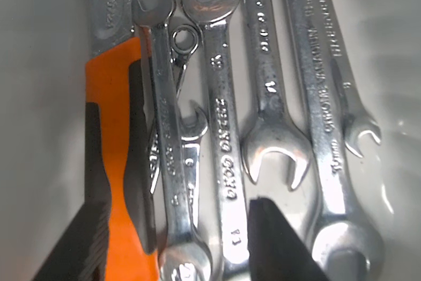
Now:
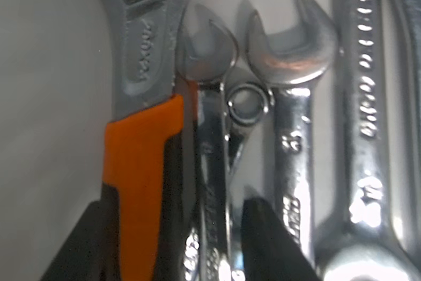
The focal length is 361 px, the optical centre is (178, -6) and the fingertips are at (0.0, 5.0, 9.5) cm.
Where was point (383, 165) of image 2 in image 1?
[278, 70]
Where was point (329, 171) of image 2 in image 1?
[244, 82]
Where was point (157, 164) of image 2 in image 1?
[124, 83]
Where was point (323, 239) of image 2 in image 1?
[243, 130]
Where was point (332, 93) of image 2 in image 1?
[241, 28]
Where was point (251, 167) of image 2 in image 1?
[192, 87]
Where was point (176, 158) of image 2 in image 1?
[138, 79]
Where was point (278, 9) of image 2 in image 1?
out of view
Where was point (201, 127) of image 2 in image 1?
[153, 58]
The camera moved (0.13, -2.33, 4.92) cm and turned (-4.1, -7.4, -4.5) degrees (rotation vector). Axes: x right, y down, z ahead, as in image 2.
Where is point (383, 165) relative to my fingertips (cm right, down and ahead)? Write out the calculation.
In image 1: (278, 70)
Lens distortion: small
Corrected for the turn = (278, 70) rotated by (4.1, 7.4, 4.5) degrees = (323, 56)
Disparity in y = 56 − 165 = -109 px
Pixels from centre = 56 − (-6) = 62 px
Depth = (focal length × move down − pixels from centre × move ahead) / disparity = (361 × (-2.33) − 62 × 4.92) / (-109) = (-841.13 − 305.04) / (-109) = -1146.17 / (-109) = 10.5 cm
Right of the camera ≈ 6.0 cm
Down from the camera ≈ 4.7 cm
From the fingertips = (right, down, depth) − fingertips = (6.0, 4.7, 10.5) − (0.0, 5.0, 9.5) = (6.0, -0.3, 1.0) cm
Between the fingers? no
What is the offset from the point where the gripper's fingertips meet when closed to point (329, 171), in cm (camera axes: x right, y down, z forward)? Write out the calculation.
In image 1: (244, 82)
Lens distortion: small
Corrected for the turn = (244, 82) rotated by (4.1, 7.4, 4.5) degrees = (286, 64)
Disparity in y = 64 − 171 = -107 px
Pixels from centre = 64 − (-6) = 70 px
Depth = (focal length × move down − pixels from centre × move ahead) / disparity = (361 × (-2.33) − 70 × 4.92) / (-107) = (-841.13 − 344.4) / (-107) = -1185.53 / (-107) = 11.1 cm
Right of the camera ≈ 4.6 cm
Down from the camera ≈ 5.0 cm
From the fingertips = (right, down, depth) − fingertips = (4.6, 5.0, 11.1) − (0.0, 5.0, 9.5) = (4.6, 0.0, 1.6) cm
Between the fingers? maybe
